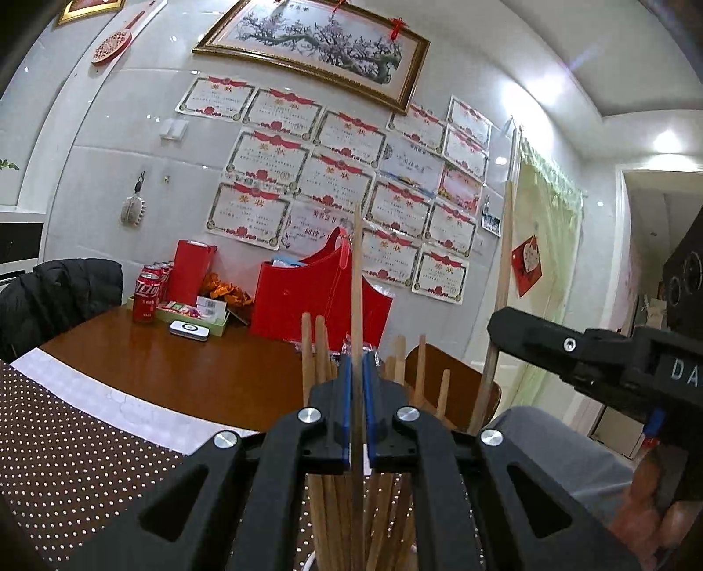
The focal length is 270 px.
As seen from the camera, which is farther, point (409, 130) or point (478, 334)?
point (478, 334)

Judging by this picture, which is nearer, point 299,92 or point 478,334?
point 299,92

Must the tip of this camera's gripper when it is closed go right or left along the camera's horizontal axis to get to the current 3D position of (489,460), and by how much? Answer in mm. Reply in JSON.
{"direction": "right", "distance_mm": 37}

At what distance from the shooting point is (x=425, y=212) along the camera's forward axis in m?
1.063

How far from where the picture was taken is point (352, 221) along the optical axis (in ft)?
3.195

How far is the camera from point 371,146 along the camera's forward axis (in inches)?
37.11

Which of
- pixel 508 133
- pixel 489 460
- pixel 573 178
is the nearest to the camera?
pixel 489 460

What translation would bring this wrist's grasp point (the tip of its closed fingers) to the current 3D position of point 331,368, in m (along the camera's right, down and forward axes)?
(-0.011, 0.003, 0.002)

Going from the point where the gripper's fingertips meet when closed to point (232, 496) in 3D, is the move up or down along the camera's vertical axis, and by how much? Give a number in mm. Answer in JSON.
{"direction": "down", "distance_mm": 18}

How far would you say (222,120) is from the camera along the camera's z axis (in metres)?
0.748

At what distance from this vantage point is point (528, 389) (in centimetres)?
171.7

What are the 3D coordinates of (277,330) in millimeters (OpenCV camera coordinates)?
(-220, 107, 761)

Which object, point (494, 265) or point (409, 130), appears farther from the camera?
point (494, 265)

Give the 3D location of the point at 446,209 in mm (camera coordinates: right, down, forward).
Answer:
(404, -370, 1093)

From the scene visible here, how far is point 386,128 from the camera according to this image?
94.7 cm

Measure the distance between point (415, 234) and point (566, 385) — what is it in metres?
1.714

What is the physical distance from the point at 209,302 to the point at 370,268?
0.590 meters

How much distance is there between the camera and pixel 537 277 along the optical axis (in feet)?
4.925

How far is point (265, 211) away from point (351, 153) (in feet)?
1.274

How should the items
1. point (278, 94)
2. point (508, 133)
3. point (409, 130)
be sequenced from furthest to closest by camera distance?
point (508, 133) → point (409, 130) → point (278, 94)

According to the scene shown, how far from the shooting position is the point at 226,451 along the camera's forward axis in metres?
0.060

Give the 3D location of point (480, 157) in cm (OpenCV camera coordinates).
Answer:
(63.0, -67.7, 111.3)

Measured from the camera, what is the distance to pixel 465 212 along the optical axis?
3.707 ft

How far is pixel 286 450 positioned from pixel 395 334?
3.517ft

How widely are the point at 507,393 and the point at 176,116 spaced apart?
2.507 m

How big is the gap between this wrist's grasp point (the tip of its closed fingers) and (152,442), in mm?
283

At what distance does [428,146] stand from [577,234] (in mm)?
1539
